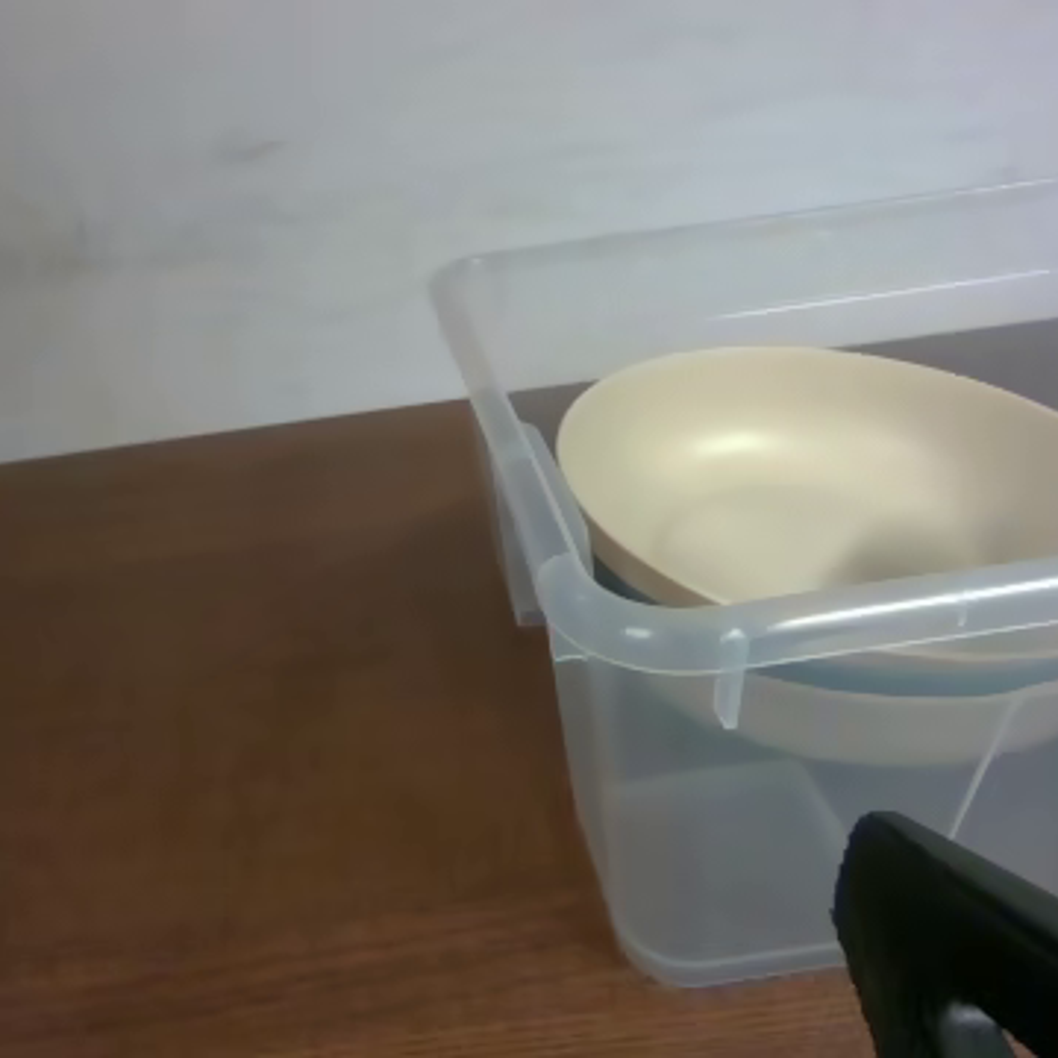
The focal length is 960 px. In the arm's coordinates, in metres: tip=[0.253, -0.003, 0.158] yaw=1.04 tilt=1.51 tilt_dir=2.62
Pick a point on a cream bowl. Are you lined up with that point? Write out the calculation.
Cream bowl: at (862, 483)
Going straight down, the gripper lands: below the picture
Gap right in the picture ~ 0.182 m
Gap up in the picture ~ 0.294 m
Picture right, in the arm's axes = (cos(yaw), sin(yaw)) = (cos(1.04), sin(1.04)) = (0.506, 0.862)
Picture up, in the arm's axes = (-sin(yaw), cos(yaw)) = (-0.862, 0.506)
Move = gap right * picture right + gap up * picture up = 0.182 * (0.506, 0.862) + 0.294 * (-0.862, 0.506) = (-0.161, 0.306) m
Target = tip + move = (0.253, -0.003) + (-0.161, 0.306) = (0.092, 0.303) m
Length of the move = sqrt((-0.161)**2 + 0.306**2) = 0.346 m
Lined up (within 0.02 m)? 0.346 >= 0.02, so no
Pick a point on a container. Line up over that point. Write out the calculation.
Container: at (862, 636)
Going straight down, the gripper lands: below the picture
Gap right in the picture ~ 0.084 m
Gap up in the picture ~ 0.078 m
Picture right, in the arm's axes = (cos(yaw), sin(yaw)) = (cos(1.04), sin(1.04)) = (0.506, 0.862)
Picture up, in the arm's axes = (-sin(yaw), cos(yaw)) = (-0.862, 0.506)
Move = gap right * picture right + gap up * picture up = 0.084 * (0.506, 0.862) + 0.078 * (-0.862, 0.506) = (-0.025, 0.112) m
Target = tip + move = (0.253, -0.003) + (-0.025, 0.112) = (0.228, 0.109) m
Length of the move = sqrt((-0.025)**2 + 0.112**2) = 0.115 m
Lined up to begin with (within 0.02 m)? 0.115 >= 0.02, so no
